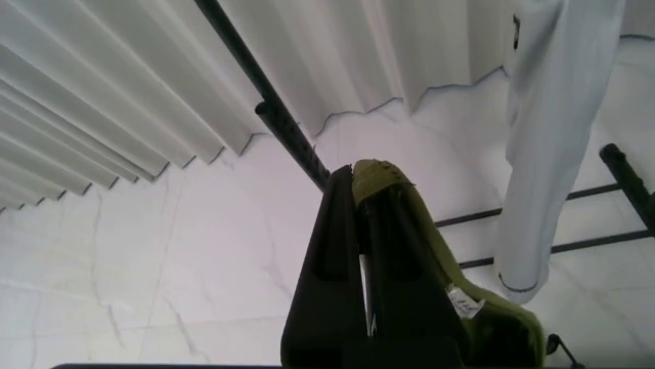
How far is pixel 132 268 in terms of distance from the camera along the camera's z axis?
1.481 m

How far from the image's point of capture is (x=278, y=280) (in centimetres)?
119.3

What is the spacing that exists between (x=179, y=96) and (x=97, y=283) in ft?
3.132

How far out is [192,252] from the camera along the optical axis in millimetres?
1397

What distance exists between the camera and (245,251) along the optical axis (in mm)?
1304

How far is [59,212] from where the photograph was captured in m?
1.896

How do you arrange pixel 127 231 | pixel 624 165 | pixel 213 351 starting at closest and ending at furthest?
pixel 624 165 < pixel 213 351 < pixel 127 231

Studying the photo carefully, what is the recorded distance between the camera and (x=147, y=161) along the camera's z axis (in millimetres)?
1631

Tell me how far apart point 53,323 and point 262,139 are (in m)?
1.244

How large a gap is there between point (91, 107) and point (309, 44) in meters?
0.931

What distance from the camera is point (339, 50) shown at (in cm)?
115.9

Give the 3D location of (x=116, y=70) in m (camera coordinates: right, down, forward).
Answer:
(-0.738, -0.410, 1.173)

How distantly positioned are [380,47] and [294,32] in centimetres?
30.1

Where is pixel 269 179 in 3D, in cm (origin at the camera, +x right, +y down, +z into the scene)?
(-23.4, -2.5, 143.4)

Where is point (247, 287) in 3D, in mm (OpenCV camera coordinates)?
(-283, 374, 1225)

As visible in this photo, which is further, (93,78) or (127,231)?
(127,231)

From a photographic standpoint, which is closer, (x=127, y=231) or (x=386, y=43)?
(x=386, y=43)

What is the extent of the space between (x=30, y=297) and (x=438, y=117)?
2.076 metres

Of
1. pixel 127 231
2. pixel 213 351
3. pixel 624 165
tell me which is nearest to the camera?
pixel 624 165

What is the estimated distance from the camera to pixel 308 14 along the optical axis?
1.062 meters

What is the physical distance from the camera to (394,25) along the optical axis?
106.9cm

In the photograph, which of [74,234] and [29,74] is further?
[74,234]

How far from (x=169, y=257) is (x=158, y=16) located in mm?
939
